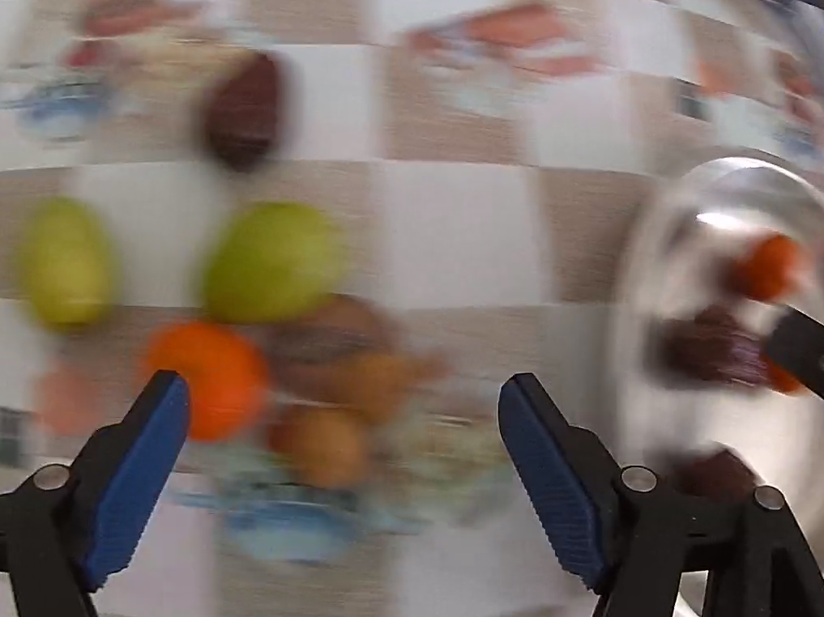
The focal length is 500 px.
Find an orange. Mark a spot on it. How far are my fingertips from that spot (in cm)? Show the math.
Where the fingertips would meet: pixel (338, 371), depth ≈ 13.1 cm
Orange: pixel (225, 372), depth ≈ 14.0 cm
Forward = object depth - fingertip depth = 14.0 - 13.1 = 0.9 cm
Right of the fingertips ≈ -3.3 cm
Down from the fingertips ≈ 0.3 cm
Total distance = √(forward² + right² + down²) = √(0.9² + (-3.3)² + 0.3²) = 3.4 cm
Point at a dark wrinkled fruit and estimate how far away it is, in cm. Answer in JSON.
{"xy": [243, 116], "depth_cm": 16.9}
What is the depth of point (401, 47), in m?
0.214
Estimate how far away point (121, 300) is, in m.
0.173
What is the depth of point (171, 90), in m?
0.204
